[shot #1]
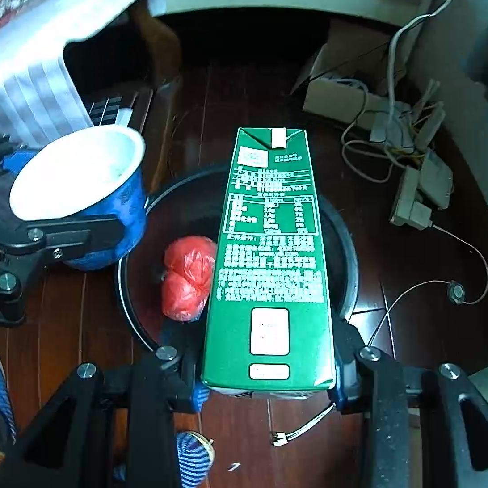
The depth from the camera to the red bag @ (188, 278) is 0.32 m.
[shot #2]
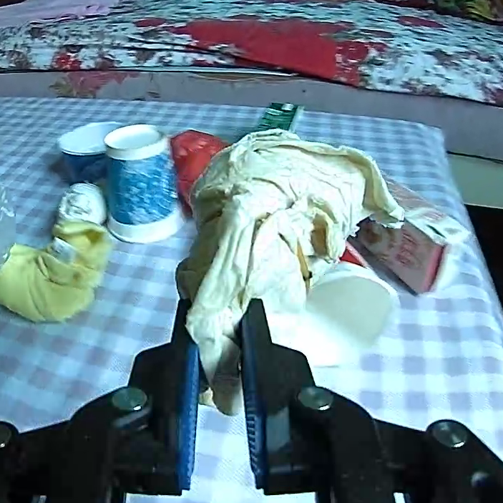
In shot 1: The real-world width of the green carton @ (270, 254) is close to 0.04 m.
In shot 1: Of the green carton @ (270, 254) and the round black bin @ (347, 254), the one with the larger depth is the round black bin.
